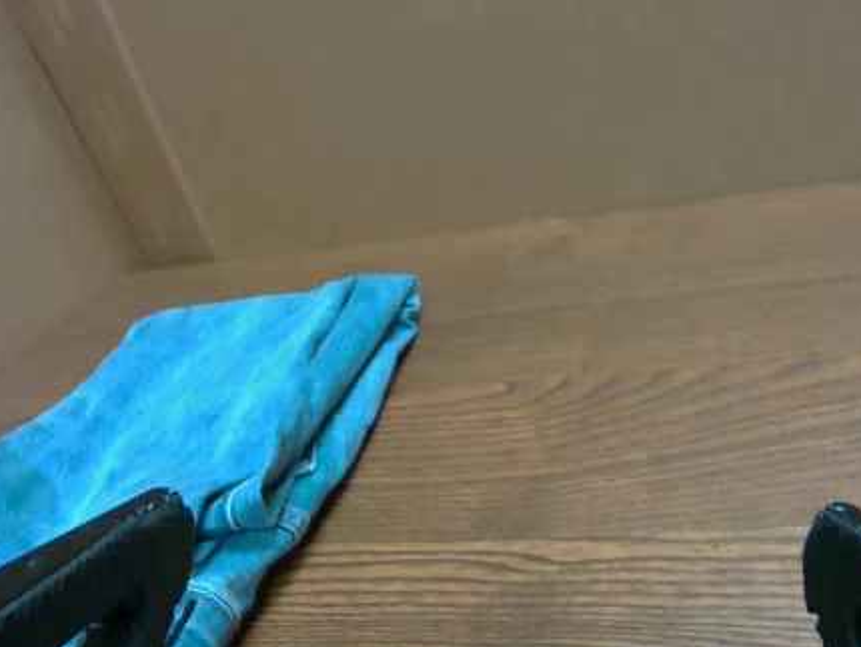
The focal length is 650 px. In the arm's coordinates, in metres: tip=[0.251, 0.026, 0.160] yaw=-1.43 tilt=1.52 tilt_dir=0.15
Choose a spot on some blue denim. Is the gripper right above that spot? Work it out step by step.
Blue denim: at (225, 411)
Spot straight below the gripper: below the image
Gap right in the image ≈ -0.190 m
Gap up in the image ≈ 0.229 m
Image right, in the arm's axes = (cos(yaw), sin(yaw)) = (cos(-1.43), sin(-1.43)) = (0.140, -0.990)
Image up, in the arm's axes = (-sin(yaw), cos(yaw)) = (0.990, 0.140)
Move = gap right × image right + gap up × image up = -0.190 × (0.140, -0.990) + 0.229 × (0.990, 0.140) = (0.200, 0.220) m
Goal = tip + move = (0.251, 0.026) + (0.200, 0.220) = (0.451, 0.246) m
Distance to move = √(0.200² + 0.220²) = 0.297 m
Lined up (within 0.02 m)? 0.297 ≥ 0.02, so no
